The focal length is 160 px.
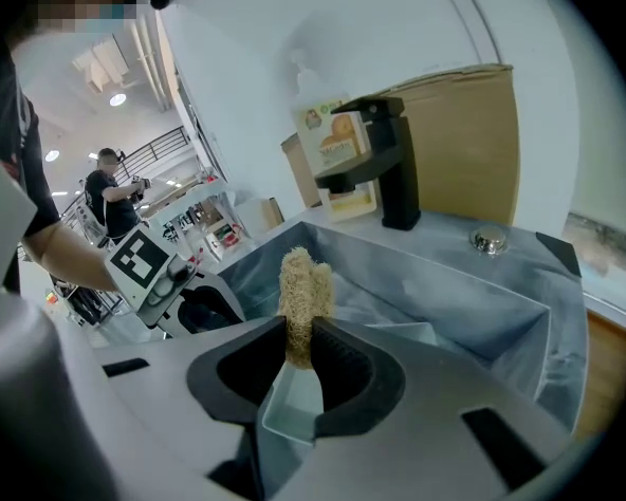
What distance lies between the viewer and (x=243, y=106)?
1.746 ft

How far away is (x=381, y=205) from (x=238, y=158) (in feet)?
3.698

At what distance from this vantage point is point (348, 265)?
1.024 feet

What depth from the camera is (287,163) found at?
0.573m

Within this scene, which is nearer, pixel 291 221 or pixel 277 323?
pixel 277 323

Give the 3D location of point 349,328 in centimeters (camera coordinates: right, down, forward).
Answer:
(2.0, 4.3, 8.3)

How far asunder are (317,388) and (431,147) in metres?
0.386

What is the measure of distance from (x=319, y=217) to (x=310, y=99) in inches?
8.83

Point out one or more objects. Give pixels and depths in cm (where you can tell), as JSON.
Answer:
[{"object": "person", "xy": [113, 192]}, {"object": "soap bottle", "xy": [330, 146], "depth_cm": 21.8}]

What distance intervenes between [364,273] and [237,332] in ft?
0.804

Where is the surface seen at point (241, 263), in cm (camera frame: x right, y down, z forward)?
(-14.8, 2.9, 31.2)

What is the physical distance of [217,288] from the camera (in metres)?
0.204

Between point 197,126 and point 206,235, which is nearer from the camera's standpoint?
point 206,235

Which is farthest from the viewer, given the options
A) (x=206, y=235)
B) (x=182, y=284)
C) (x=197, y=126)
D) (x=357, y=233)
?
(x=197, y=126)

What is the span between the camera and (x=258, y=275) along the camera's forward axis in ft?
1.123

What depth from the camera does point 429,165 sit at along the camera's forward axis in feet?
0.660

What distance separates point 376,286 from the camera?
27.0 cm

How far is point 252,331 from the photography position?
0.248 feet
